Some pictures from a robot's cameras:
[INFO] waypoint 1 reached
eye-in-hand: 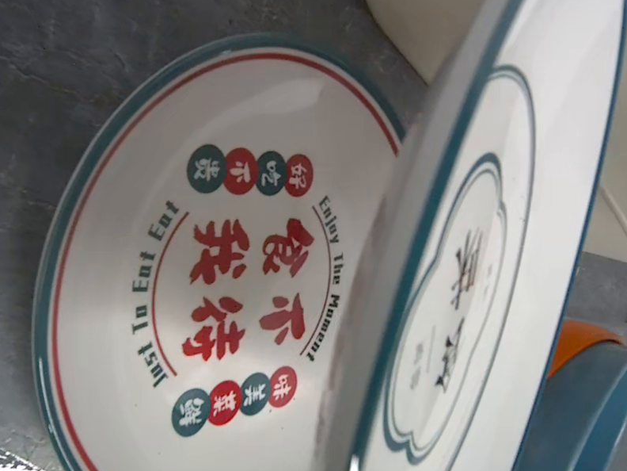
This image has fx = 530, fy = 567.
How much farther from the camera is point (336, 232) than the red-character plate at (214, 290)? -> Roughly 4.5 centimeters.
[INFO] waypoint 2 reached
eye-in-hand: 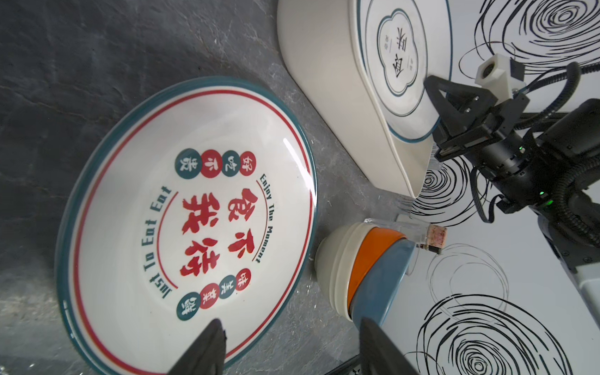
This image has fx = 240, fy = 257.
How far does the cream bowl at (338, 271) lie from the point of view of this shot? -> Approximately 26.3 centimeters.
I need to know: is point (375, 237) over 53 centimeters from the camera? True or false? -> False
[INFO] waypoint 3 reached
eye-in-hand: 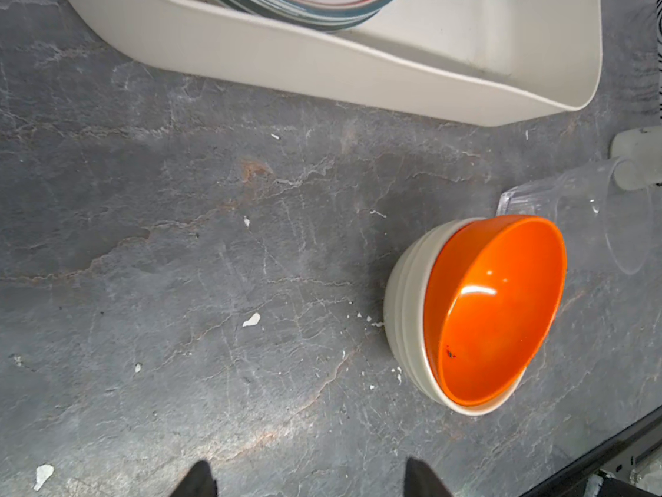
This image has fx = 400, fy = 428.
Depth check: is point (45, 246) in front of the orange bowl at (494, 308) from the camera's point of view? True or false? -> True
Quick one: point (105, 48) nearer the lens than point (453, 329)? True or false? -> True
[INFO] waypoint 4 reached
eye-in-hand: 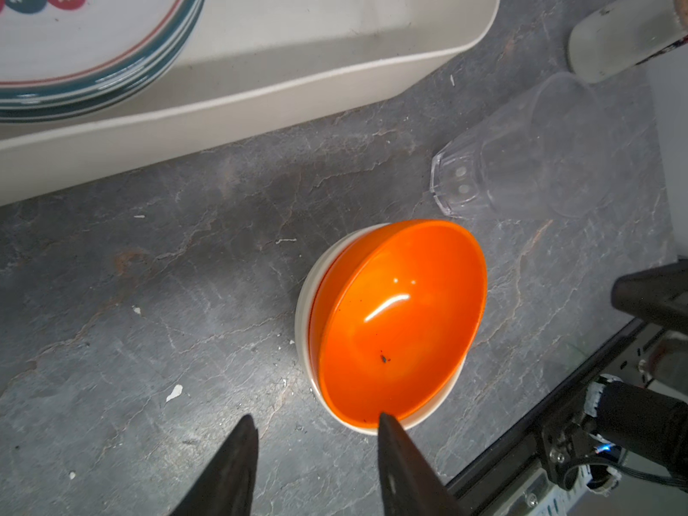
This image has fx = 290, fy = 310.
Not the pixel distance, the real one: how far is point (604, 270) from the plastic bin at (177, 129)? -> Roughly 46.8 centimeters.
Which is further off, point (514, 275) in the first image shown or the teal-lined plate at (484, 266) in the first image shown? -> Point (514, 275) in the first image shown lies farther out.
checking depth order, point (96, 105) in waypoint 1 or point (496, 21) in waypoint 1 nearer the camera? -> The nearer one is point (496, 21) in waypoint 1.
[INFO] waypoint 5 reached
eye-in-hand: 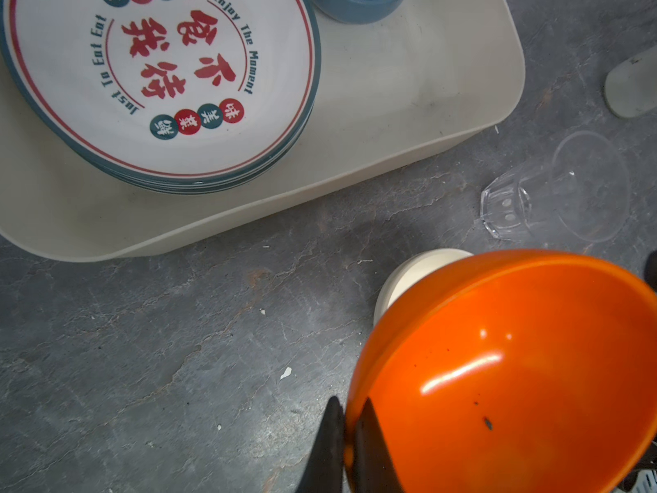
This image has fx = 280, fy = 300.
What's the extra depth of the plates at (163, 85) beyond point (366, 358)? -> Around 13.8 centimeters deeper.
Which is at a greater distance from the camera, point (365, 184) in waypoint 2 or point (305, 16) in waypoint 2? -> The farther one is point (365, 184) in waypoint 2.
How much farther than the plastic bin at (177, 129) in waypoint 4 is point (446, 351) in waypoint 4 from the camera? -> Close to 7.2 centimeters.
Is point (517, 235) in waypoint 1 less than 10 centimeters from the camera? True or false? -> False
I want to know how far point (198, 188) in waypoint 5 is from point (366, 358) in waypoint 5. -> It's about 17.9 centimeters.
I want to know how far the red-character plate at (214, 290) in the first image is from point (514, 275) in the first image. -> They're about 12.0 centimeters apart.
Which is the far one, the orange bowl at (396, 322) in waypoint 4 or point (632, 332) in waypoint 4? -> Point (632, 332) in waypoint 4, I'd say.
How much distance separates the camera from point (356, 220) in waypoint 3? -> 27.7 centimeters or so.
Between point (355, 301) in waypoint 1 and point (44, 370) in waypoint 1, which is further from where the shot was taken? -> Point (44, 370) in waypoint 1 is further away.
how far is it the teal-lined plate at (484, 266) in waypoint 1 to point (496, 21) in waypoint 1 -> roughly 6.9 centimeters
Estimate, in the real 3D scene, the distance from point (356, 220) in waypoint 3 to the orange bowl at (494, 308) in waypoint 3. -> Estimated: 11.0 centimeters.
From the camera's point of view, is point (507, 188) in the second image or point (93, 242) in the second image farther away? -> Point (507, 188) in the second image is the farther one.
